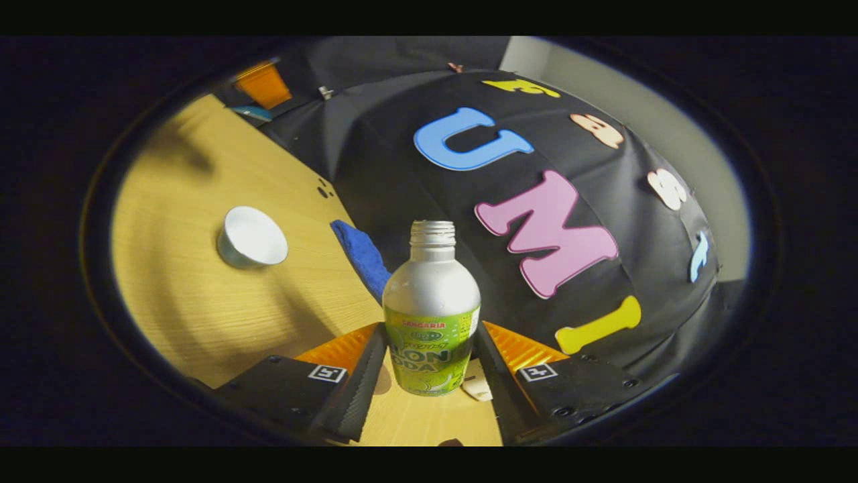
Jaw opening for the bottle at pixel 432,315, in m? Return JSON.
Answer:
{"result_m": 0.056}
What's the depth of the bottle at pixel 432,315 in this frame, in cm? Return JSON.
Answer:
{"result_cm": 11.3}
